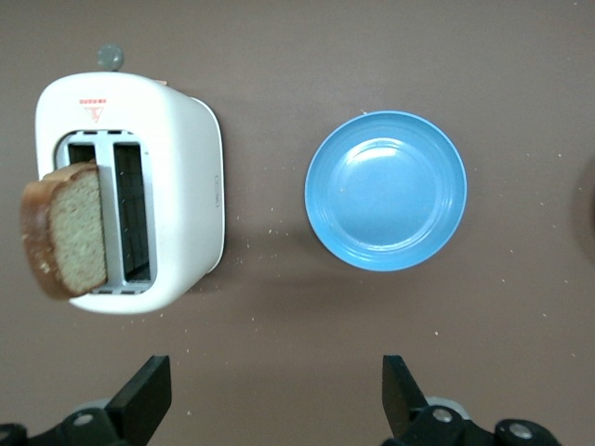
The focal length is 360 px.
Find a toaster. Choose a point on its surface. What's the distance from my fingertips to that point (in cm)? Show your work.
Where the fingertips would meet: pixel (277, 363), depth ≈ 16.4 cm
Toaster: pixel (152, 137), depth ≈ 31.0 cm
Forward = object depth - fingertip depth = 31.0 - 16.4 = 14.6 cm
Right of the fingertips ≈ -11.8 cm
Down from the fingertips ≈ -14.0 cm
Distance = √(forward² + right² + down²) = √(14.6² + (-11.8)² + (-14.0)²) = 23.4 cm
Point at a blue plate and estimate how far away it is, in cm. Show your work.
Location: (387, 180)
Edge pixels: (305, 190), (466, 190)
Size in the image = 466 - 305 = 161 px
True size ≈ 19.6 cm
Depth = focal length · true size / size in the image = 360 · 19.6 / 161 = 43.8 cm
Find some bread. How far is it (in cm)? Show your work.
Location: (60, 204)
Edge pixels: (57, 170), (68, 297)
Size in the image = √((68 - 57)² + (297 - 170)²) = 127 px
True size ≈ 10.0 cm
Depth = focal length · true size / size in the image = 360 · 10.0 / 127 = 28.3 cm
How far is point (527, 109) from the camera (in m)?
0.444
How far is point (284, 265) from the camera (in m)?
0.489
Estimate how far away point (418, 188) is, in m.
0.456
